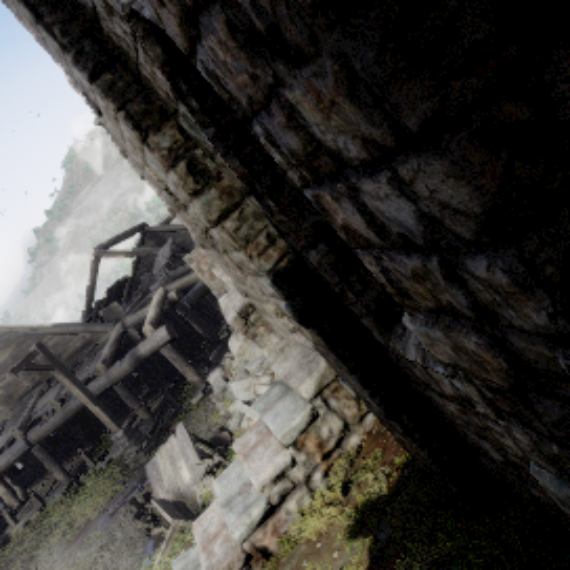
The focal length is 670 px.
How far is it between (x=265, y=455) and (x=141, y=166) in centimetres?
562

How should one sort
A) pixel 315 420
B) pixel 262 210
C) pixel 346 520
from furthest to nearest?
pixel 315 420 > pixel 346 520 > pixel 262 210

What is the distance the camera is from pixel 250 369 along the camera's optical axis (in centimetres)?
1740

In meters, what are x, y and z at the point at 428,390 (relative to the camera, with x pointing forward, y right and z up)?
(6.12, 1.35, -0.98)

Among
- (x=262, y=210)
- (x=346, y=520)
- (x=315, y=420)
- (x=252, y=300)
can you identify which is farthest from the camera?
(x=252, y=300)

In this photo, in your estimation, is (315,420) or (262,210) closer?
(262,210)

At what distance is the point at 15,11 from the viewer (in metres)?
6.71

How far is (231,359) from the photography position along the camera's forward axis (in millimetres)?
20435

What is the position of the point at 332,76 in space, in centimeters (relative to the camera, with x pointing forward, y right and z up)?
(169, 13, 53)

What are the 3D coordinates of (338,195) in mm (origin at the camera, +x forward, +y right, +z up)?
(2399, 203, 322)

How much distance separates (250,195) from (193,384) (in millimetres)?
17416

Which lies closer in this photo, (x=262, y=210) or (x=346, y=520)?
(x=262, y=210)

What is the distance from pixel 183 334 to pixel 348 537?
1941 centimetres

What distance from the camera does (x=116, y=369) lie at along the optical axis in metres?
23.4

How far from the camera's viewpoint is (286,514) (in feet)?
34.5

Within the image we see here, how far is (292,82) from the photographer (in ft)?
6.38

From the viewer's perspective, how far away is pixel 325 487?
10413mm

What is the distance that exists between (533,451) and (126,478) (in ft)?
63.3

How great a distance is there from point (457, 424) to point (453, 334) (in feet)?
13.3

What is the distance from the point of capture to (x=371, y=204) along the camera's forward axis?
2.17 meters

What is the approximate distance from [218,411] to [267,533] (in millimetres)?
9125

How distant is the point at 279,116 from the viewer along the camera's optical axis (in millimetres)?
2268
